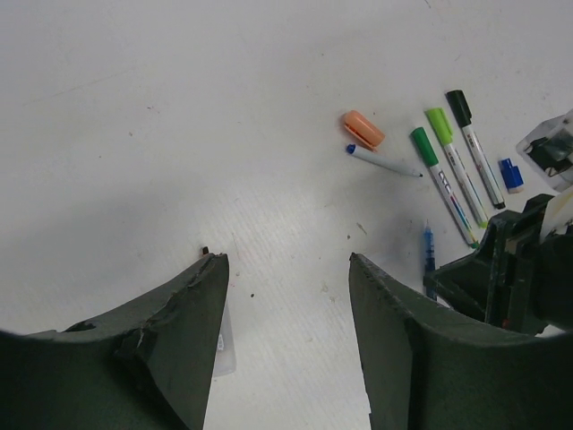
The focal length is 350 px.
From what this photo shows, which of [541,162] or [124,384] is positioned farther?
[541,162]

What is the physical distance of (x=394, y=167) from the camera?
1.147ft

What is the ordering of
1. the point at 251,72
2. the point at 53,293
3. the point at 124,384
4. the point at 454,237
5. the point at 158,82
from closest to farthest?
the point at 124,384 → the point at 53,293 → the point at 158,82 → the point at 251,72 → the point at 454,237

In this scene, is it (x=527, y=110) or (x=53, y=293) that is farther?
(x=527, y=110)

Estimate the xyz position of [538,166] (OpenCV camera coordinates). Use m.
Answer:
(0.153, -0.032, 0.212)

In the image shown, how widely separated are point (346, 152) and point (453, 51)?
186 millimetres

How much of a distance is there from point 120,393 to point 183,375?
33mm

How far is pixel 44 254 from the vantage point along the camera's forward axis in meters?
0.26

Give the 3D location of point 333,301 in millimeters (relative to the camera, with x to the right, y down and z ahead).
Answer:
(43, 77, 325)

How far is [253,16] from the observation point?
0.32 metres

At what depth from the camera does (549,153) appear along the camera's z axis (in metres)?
0.20

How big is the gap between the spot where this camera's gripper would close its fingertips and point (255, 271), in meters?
0.16

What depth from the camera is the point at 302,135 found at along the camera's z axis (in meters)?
0.33

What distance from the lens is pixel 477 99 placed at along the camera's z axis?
39.5cm

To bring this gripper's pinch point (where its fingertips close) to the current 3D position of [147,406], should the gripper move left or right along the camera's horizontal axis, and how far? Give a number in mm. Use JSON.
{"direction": "left", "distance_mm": 29}

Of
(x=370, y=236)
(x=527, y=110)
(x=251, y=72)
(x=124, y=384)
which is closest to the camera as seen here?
(x=124, y=384)

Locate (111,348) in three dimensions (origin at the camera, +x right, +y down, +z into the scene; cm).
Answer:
(-2.8, 2.1, 5.6)

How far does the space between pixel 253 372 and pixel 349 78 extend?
0.29 metres

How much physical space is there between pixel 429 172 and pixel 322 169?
0.398 ft

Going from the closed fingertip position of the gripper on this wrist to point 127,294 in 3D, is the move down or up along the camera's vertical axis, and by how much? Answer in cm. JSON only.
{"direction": "down", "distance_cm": 4.1}

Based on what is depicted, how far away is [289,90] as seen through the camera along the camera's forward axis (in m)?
0.33

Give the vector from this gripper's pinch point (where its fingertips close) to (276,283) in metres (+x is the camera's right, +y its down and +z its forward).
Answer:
(-0.010, 0.039, 0.161)

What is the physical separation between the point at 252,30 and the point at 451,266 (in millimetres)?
274

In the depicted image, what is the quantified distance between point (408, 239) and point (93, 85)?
1.033 ft

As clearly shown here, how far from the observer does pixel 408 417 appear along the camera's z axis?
0.07m

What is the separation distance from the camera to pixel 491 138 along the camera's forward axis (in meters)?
0.40

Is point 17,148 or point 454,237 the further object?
point 454,237
